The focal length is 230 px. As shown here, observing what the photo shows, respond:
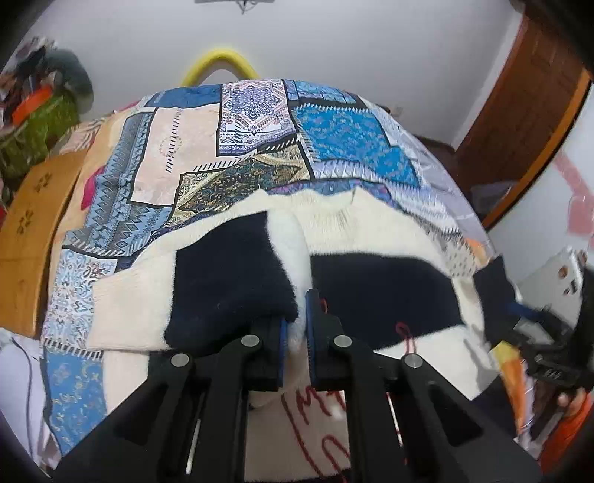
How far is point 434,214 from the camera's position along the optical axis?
40.6 centimetres

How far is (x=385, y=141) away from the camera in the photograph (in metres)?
0.482

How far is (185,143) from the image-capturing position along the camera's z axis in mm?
411

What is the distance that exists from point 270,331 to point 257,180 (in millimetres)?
301

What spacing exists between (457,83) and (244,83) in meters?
1.850

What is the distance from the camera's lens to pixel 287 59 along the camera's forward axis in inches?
40.21

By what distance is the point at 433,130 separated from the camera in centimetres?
165.4

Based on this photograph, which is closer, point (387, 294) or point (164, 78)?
point (387, 294)

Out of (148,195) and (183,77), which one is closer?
(148,195)

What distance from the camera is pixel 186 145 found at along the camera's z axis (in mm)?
411

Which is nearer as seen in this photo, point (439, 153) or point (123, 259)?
point (123, 259)

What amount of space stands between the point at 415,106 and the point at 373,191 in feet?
5.522

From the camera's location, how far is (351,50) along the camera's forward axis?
1.008 m

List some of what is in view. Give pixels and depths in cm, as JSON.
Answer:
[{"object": "red embroidery", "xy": [304, 402], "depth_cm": 14.2}, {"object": "sweater", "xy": [371, 230], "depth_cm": 25.0}, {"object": "bed", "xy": [260, 141], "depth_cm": 43.7}]

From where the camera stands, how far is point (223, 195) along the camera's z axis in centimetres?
32.4

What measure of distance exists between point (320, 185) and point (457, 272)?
0.953ft

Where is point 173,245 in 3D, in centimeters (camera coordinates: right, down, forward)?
(-12.7, 0.6, 21.0)

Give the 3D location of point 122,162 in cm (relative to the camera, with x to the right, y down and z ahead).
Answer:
(-35.3, -15.5, 34.1)
